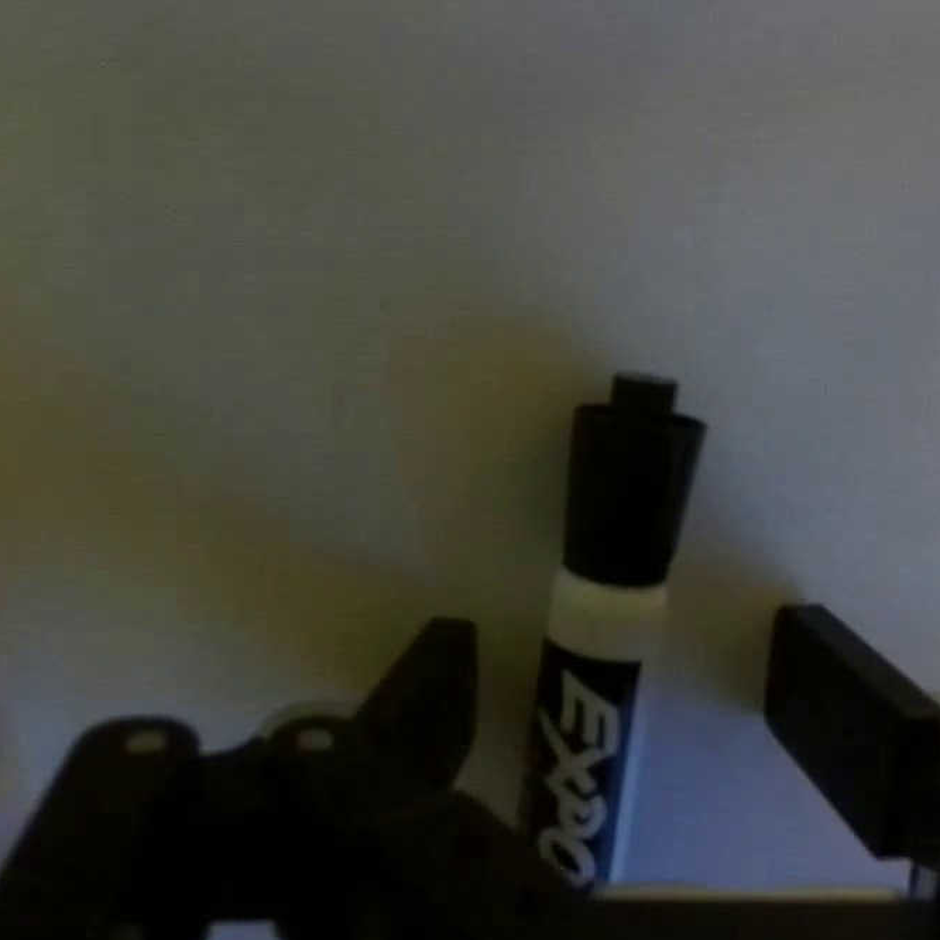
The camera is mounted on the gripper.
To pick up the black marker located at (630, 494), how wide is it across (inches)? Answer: 0.6 in
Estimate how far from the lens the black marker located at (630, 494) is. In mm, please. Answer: 139 mm
